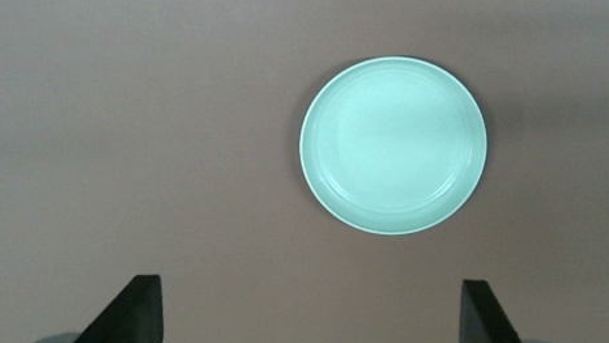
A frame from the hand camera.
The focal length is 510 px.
[request] Suppose you drive the end effector forward by 92 cm. Would you still come up short of the mint plate @ x=395, y=144? Reply YES or NO.
[reply] NO
[request] gripper has to go left to reach the mint plate @ x=395, y=144? Reply YES or NO.
[reply] NO
